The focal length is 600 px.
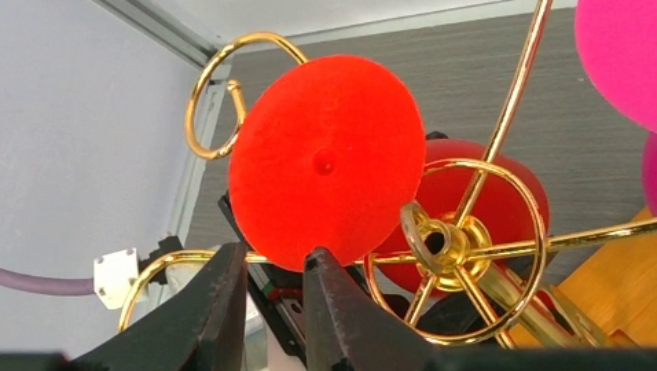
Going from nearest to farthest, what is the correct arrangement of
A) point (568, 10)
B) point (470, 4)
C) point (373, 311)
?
1. point (373, 311)
2. point (568, 10)
3. point (470, 4)

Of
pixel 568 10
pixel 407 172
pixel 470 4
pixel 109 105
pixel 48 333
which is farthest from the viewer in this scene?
pixel 109 105

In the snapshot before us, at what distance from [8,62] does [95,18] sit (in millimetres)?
125

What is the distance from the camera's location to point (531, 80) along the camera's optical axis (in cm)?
53.6

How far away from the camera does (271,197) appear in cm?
19.5

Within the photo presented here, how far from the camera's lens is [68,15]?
664mm

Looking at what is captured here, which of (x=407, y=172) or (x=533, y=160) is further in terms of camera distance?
(x=533, y=160)

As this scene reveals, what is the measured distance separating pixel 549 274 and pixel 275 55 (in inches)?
16.29

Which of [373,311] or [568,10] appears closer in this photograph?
[373,311]

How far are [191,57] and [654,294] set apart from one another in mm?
618

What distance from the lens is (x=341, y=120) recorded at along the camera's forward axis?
192mm

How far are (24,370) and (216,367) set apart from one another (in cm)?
5.5

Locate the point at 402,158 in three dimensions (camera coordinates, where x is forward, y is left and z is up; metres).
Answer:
(0.192, -0.023, 0.008)

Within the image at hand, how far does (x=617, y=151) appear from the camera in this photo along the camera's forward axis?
479mm

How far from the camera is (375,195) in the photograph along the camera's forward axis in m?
0.192

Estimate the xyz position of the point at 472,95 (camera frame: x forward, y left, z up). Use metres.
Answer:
(0.563, -0.132, 0.083)

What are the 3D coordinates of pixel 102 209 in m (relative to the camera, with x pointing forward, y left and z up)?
(0.714, 0.279, -0.030)

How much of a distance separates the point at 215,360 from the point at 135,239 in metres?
0.712

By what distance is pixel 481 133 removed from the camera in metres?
0.546

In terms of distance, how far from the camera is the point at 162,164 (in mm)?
788

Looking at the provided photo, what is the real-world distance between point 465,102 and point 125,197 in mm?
434

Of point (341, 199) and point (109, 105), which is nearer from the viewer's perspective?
point (341, 199)

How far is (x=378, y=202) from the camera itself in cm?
19.3
